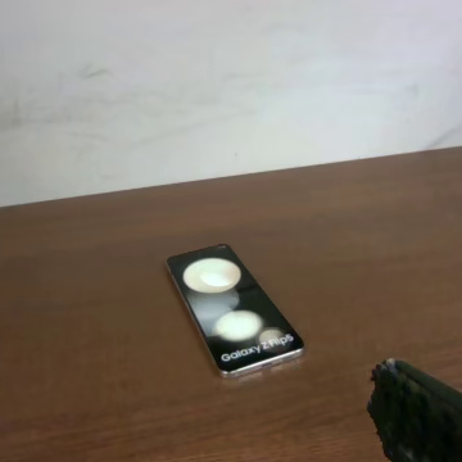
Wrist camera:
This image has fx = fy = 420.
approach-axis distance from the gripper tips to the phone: 189 mm
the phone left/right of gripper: right
